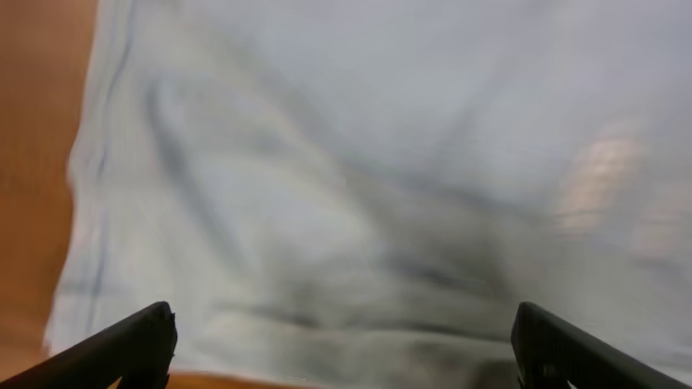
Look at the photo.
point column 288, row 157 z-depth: 0.185 m
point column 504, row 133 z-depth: 0.201 m
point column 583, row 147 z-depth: 0.212 m
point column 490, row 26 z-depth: 0.185 m
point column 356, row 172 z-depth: 0.193 m
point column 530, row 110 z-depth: 0.200 m
